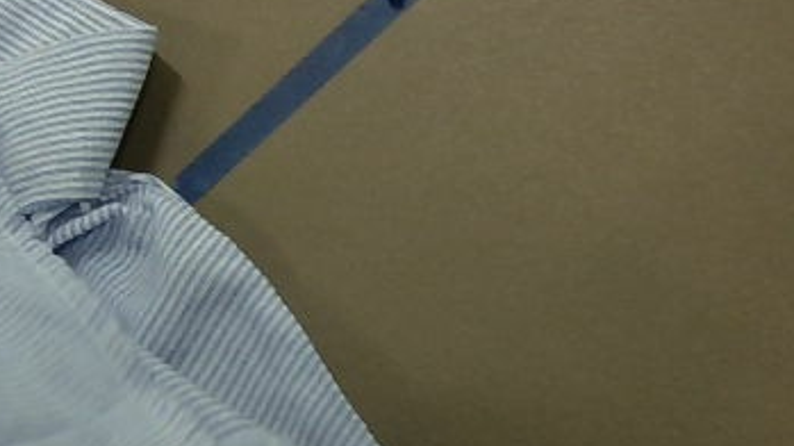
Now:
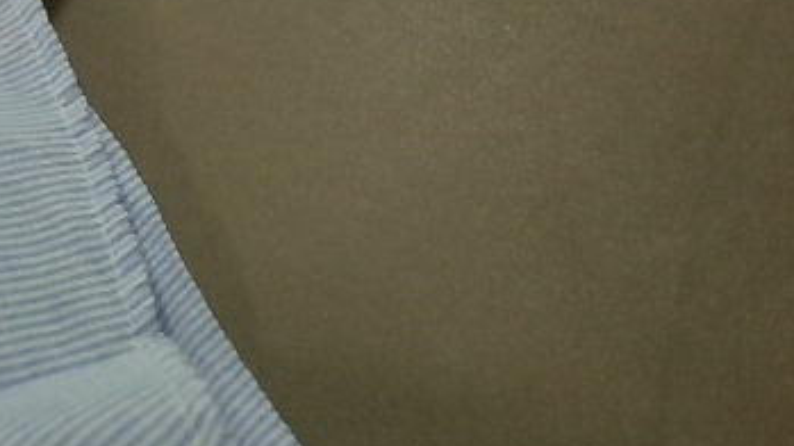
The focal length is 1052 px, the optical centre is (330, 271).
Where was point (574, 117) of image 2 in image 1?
out of view
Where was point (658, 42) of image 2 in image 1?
out of view
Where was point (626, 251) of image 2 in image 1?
out of view
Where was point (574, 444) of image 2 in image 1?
out of view
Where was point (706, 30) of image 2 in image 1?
out of view
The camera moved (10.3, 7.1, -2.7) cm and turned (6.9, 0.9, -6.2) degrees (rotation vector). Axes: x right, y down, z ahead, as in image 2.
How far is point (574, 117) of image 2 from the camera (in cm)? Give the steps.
Match in image 1: out of view, so can't triangulate
Depth ≈ 19.7 cm
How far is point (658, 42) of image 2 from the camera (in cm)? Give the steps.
Match in image 1: out of view, so can't triangulate
Depth ≈ 19.8 cm
